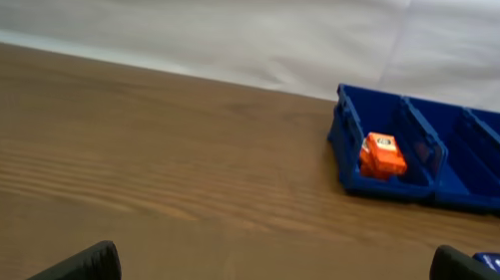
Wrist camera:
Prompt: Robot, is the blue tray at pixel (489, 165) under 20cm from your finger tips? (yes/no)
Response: No.

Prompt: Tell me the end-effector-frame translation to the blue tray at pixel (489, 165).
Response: 26.5cm to the right, 13.4cm down and 30.5cm forward.

